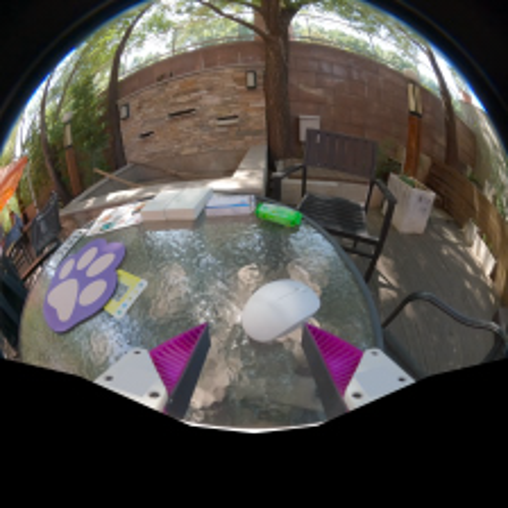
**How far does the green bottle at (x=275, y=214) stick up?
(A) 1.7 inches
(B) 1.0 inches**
(B)

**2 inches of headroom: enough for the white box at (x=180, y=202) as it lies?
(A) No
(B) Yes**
(B)

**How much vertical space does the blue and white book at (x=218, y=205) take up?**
0.9 inches.

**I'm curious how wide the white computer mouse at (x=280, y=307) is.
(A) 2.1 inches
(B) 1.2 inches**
(A)

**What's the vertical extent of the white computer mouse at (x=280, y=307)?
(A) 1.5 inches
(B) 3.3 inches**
(A)

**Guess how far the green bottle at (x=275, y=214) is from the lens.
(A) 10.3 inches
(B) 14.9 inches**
(B)

